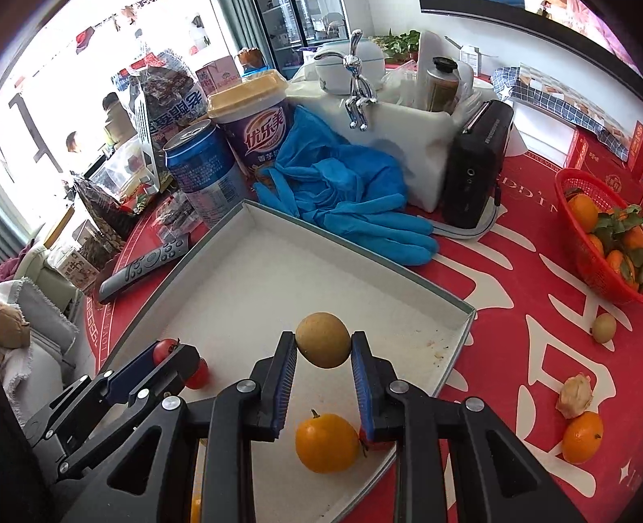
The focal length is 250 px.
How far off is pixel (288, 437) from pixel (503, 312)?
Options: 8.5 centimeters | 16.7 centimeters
16.7 centimeters
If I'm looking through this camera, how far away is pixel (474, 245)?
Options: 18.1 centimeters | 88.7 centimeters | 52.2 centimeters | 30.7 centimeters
18.1 centimeters
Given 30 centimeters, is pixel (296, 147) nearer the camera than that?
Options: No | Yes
Yes
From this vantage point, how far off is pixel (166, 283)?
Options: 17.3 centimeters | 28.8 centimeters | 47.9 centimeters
17.3 centimeters
